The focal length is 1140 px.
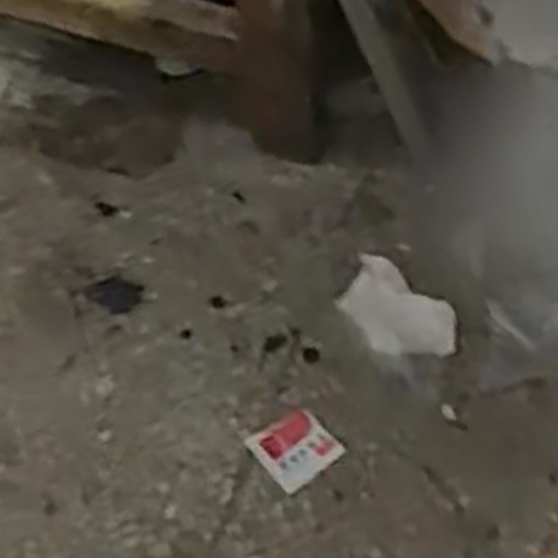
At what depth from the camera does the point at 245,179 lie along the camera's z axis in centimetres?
114.3

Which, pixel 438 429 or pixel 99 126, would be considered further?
pixel 99 126

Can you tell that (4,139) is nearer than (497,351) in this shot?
No

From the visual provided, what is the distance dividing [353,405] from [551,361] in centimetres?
18.5

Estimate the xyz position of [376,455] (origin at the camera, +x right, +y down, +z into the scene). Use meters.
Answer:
(0.085, 0.155, 0.987)

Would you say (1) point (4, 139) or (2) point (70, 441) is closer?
(2) point (70, 441)

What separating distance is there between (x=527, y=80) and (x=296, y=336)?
31.0 centimetres

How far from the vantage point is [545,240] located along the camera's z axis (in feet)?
3.427

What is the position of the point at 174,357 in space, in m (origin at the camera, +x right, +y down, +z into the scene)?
(-0.095, 0.073, 1.050)

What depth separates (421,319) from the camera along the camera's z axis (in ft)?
3.455

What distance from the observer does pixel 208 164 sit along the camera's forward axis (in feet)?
3.782

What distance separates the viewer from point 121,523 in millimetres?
974

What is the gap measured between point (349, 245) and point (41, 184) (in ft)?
1.040

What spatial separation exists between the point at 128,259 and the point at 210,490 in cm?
24.7

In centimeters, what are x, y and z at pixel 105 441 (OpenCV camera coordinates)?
(-15.3, 14.4, 100.9)

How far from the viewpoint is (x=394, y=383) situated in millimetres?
1017

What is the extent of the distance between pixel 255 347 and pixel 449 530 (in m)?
0.247

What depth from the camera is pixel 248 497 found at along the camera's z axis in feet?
3.204

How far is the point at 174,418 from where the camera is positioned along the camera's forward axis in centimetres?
101.9

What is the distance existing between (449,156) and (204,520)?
0.403 m

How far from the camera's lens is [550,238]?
3.421 feet
